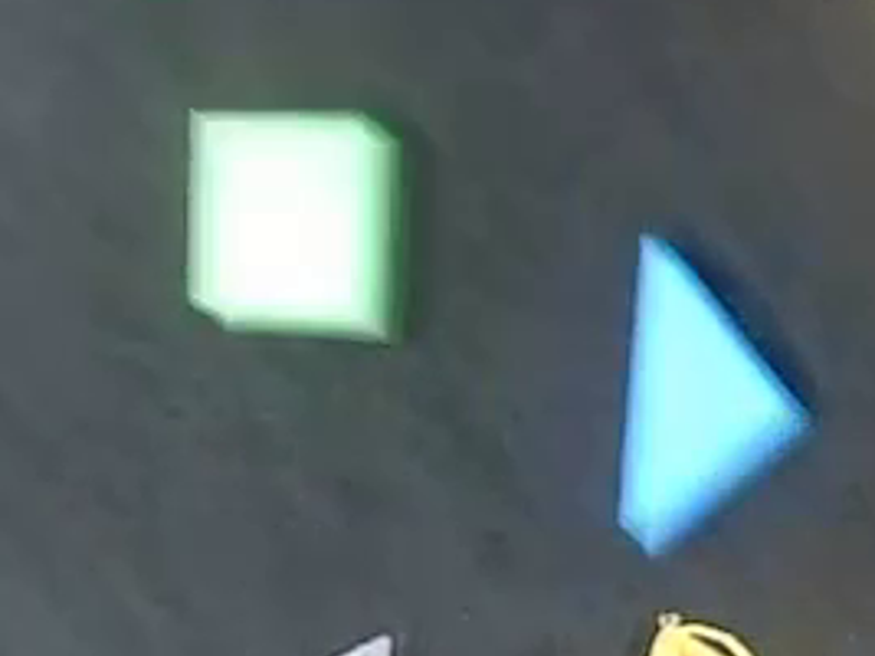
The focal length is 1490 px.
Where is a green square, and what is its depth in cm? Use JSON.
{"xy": [293, 221], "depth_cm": 27.2}
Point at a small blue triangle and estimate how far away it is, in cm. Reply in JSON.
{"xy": [696, 398], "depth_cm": 24.2}
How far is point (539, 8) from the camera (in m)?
0.260
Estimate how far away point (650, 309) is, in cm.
24.8
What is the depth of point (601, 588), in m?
0.256
